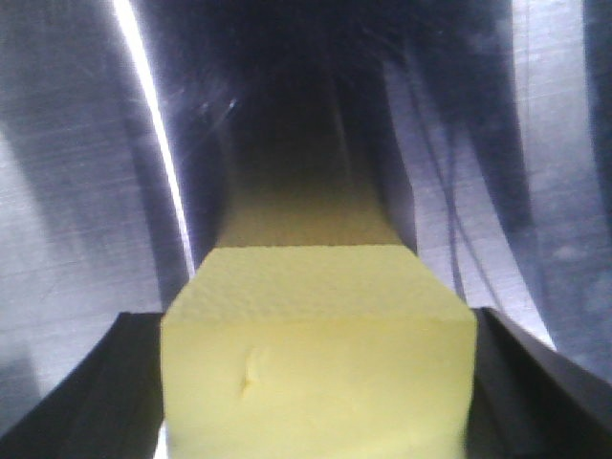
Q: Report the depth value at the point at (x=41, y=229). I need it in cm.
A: 14.0
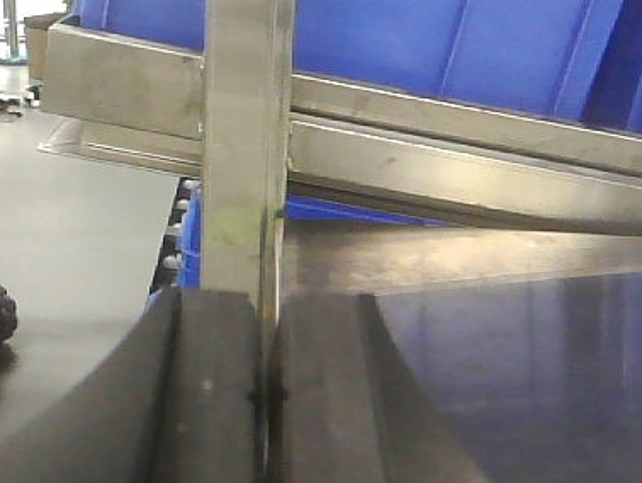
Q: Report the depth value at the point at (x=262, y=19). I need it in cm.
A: 53.5
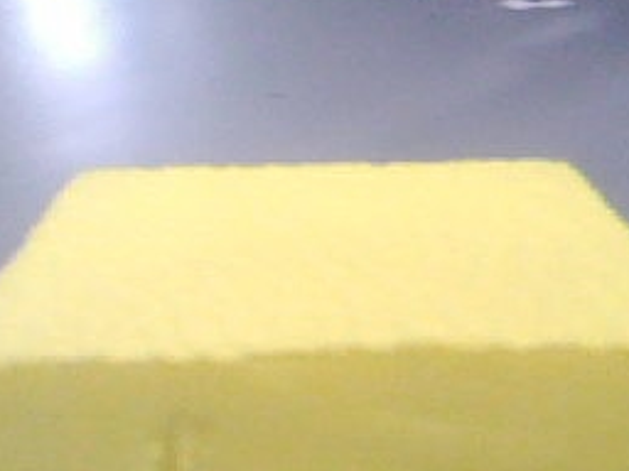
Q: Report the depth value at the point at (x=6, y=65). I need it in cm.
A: 274.8
